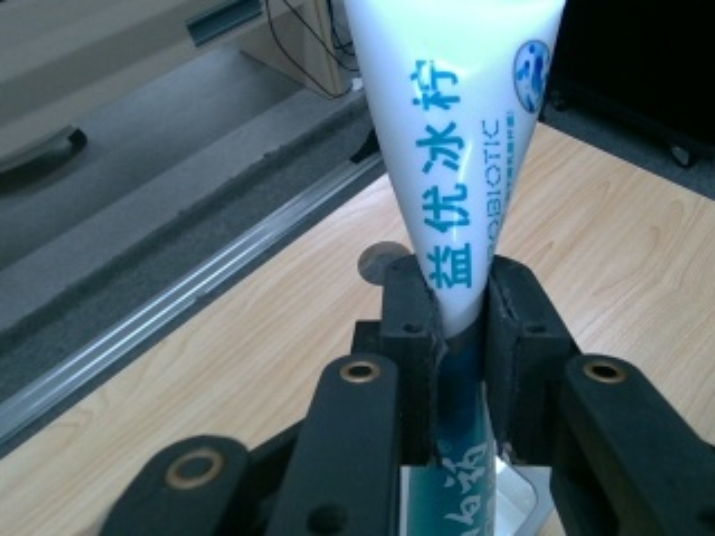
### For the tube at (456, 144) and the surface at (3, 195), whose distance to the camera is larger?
the surface at (3, 195)

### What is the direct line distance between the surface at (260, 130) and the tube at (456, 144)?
163.6 cm

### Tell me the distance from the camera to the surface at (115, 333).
119.3 cm

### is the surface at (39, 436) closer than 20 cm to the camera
no

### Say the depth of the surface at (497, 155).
7.7 cm

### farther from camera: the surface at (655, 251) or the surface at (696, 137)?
the surface at (696, 137)

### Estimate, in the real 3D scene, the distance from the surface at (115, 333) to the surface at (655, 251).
115.9 cm

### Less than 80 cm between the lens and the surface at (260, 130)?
no

